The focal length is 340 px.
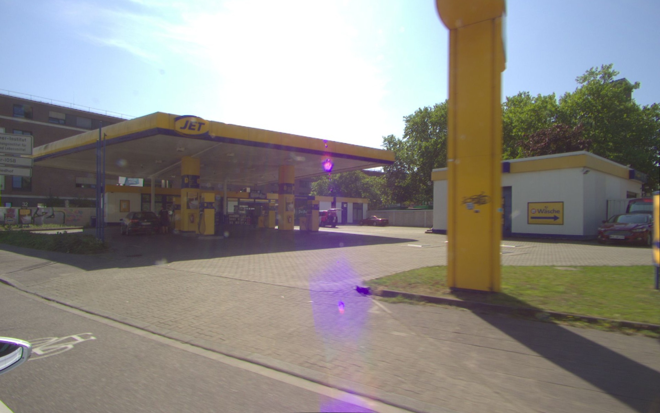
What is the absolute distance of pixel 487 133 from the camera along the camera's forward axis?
18.7ft

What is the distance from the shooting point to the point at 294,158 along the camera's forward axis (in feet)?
71.8

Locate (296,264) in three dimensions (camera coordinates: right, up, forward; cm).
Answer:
(-104, -153, 1041)

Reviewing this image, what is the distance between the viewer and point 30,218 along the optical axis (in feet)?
95.6

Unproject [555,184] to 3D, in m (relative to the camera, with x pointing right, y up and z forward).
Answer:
(12.30, 1.47, 18.45)

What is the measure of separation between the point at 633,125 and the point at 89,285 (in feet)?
146

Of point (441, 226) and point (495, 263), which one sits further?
point (441, 226)

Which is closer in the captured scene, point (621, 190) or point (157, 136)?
point (157, 136)

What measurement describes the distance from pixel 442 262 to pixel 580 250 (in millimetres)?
7733

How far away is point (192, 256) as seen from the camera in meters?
11.8

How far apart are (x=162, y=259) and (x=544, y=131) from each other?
3414cm

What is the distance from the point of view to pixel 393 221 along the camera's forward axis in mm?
44532

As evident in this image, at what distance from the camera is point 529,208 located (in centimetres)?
1945

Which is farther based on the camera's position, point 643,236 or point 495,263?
point 643,236

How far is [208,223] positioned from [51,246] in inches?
255

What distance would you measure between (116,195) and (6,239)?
13.0m

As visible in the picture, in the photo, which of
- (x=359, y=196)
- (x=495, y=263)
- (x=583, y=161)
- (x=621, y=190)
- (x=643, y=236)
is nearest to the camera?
(x=495, y=263)

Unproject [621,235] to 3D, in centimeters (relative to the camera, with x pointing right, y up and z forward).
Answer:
(1299, -98, 1507)

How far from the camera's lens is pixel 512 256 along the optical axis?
1192cm

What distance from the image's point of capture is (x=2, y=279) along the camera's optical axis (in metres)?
8.10

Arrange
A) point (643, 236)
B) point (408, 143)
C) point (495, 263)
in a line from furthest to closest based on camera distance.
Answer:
point (408, 143) > point (643, 236) > point (495, 263)

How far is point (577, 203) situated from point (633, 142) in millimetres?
26428

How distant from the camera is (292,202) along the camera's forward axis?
2494 cm
